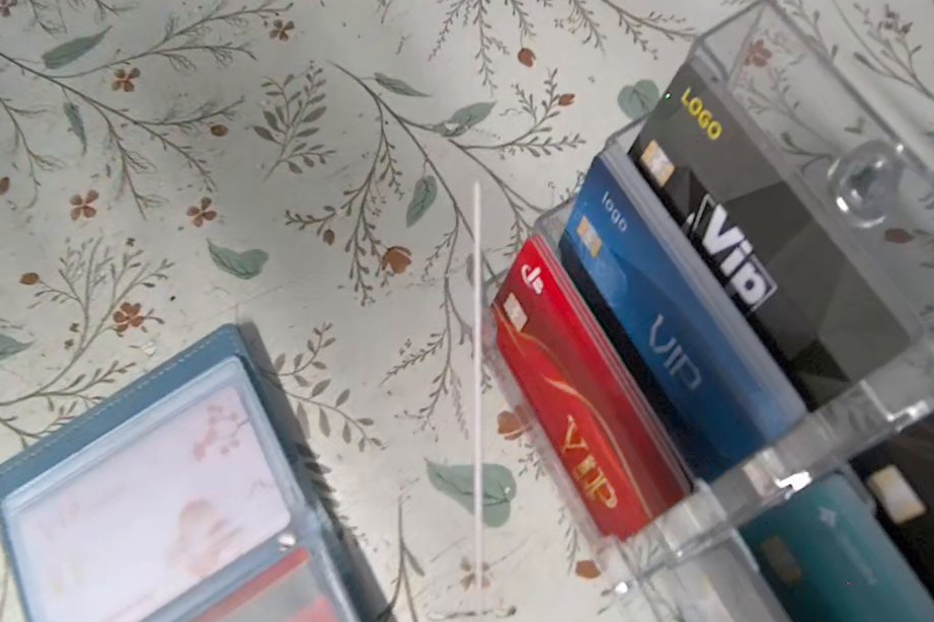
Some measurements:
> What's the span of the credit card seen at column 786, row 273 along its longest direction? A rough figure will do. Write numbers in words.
eight centimetres
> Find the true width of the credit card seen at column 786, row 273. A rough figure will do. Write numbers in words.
three centimetres
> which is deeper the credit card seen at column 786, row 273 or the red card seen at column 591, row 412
the red card
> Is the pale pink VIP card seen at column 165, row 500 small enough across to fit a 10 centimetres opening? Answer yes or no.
yes
